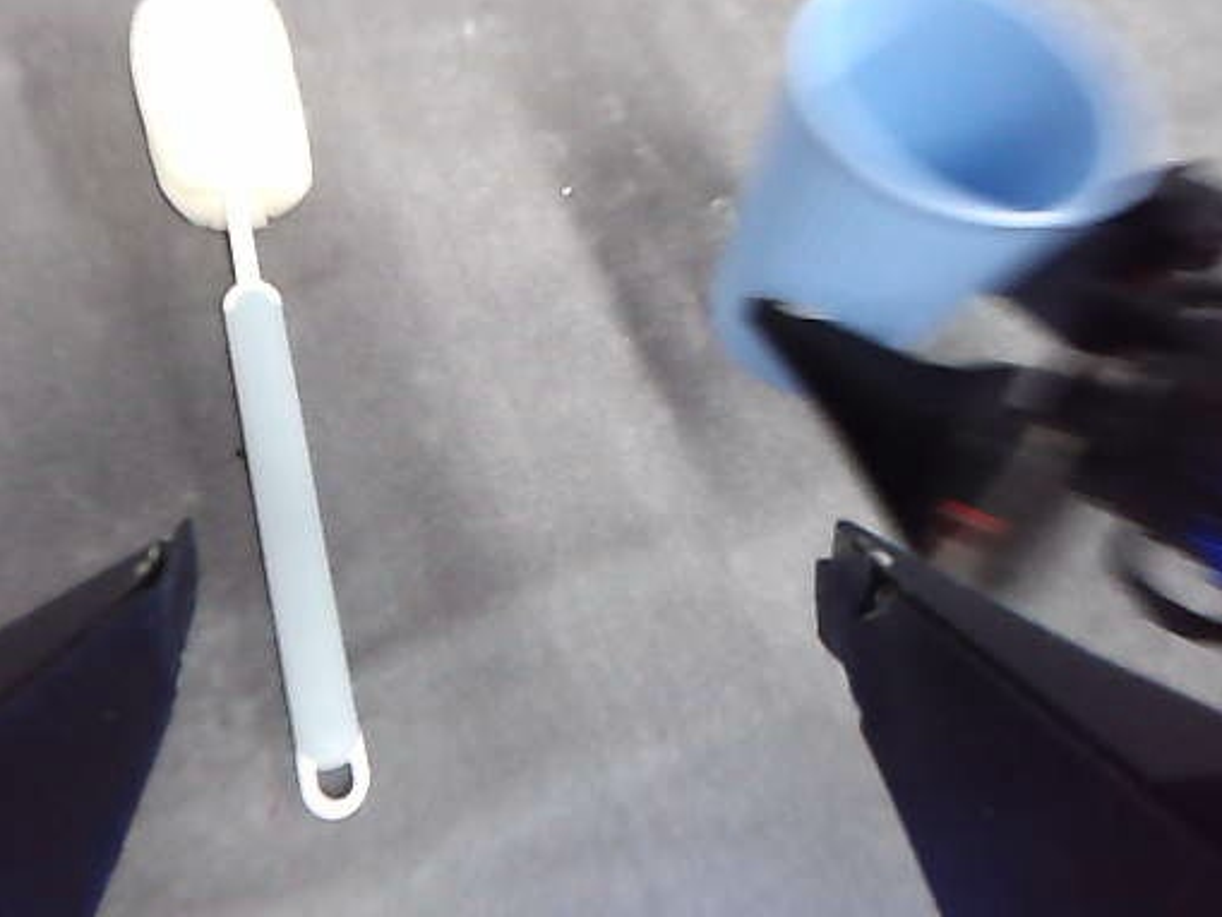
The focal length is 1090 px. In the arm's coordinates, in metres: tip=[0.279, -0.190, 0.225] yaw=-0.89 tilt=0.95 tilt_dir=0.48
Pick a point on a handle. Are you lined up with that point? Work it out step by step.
Handle: at (315, 675)
Going straight down, the gripper lands at: (313, 833)
Offset right in the picture ~ -0.005 m
Offset up in the picture ~ 0.040 m
Picture right, in the arm's axes = (cos(yaw), sin(yaw)) = (cos(-0.89), sin(-0.89)) = (0.629, -0.777)
Picture up, in the arm's axes = (-sin(yaw), cos(yaw)) = (0.777, 0.629)
Move = offset right * picture right + offset up * picture up = -0.005 * (0.629, -0.777) + 0.040 * (0.777, 0.629) = (0.028, 0.029) m
New position = tip + move = (0.279, -0.190) + (0.028, 0.029) = (0.307, -0.161) m
Distance to move = sqrt(0.028**2 + 0.029**2) = 0.040 m
Lined up (within 0.02 m)? 0.040 >= 0.02, so no
